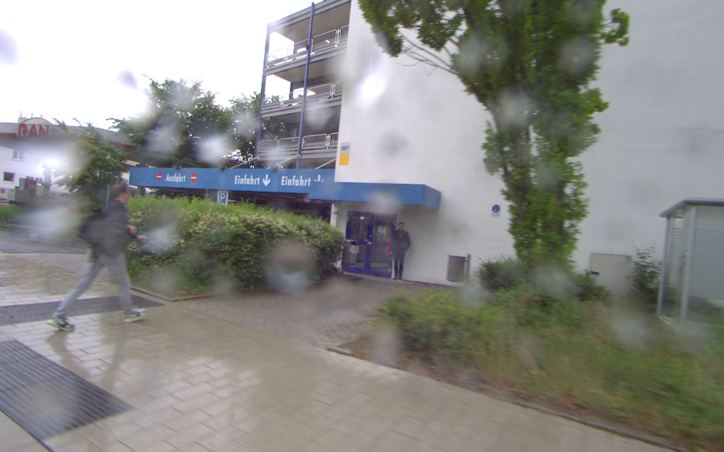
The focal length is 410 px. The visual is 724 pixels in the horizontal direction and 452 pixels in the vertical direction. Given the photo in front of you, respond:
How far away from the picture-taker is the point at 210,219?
7.81 meters

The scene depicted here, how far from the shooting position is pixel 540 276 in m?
6.24

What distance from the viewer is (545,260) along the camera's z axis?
620cm

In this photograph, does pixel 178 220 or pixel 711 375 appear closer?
pixel 711 375

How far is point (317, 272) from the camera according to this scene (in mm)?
10345

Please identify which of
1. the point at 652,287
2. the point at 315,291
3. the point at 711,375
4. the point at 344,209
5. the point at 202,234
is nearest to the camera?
the point at 711,375

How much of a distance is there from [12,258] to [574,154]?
35.6ft

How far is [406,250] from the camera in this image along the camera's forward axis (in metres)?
13.3

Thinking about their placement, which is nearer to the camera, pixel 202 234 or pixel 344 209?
pixel 202 234

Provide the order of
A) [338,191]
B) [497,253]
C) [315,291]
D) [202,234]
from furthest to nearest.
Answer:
[338,191] > [497,253] > [315,291] > [202,234]

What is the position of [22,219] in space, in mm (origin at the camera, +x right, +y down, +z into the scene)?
(-16037, -306, 18846)

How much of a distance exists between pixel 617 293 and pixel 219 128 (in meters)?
25.5

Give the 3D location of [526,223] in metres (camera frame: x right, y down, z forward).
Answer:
(2.60, -0.03, 6.54)

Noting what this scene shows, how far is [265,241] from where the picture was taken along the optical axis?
8.25m

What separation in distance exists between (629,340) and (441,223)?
7.37 meters

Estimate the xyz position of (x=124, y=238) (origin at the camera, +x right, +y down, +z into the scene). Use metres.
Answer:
(-2.80, 0.15, 4.73)

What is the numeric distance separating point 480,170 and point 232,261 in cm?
827

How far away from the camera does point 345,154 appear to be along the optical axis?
49.4 feet

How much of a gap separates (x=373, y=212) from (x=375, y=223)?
264cm

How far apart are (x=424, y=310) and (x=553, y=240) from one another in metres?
2.22

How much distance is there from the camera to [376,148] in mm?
14501

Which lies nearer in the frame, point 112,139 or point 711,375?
point 711,375

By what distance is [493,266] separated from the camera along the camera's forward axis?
11.6 metres
